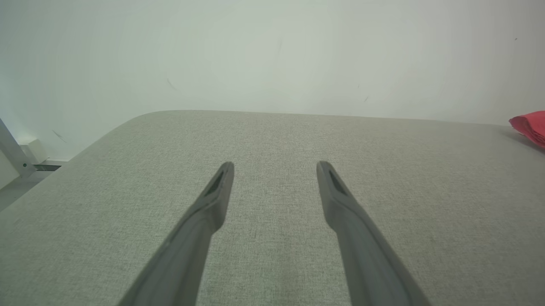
Can you tell me which is farther away, pixel 246,20 or pixel 130,235?
Answer:
pixel 246,20
quick check: pixel 190,179 or pixel 342,95 closer to cam?
Answer:
pixel 190,179
Which is nearer in depth, pixel 248,49 or pixel 96,123?
Answer:
pixel 248,49
Find the distance between pixel 369,131 and the camera. Measure in cm. Just the number.
Answer:
39.4
How far do you reckon pixel 96,123 is from pixel 248,49? Measure in cm. Just the number.
Answer:
57.4
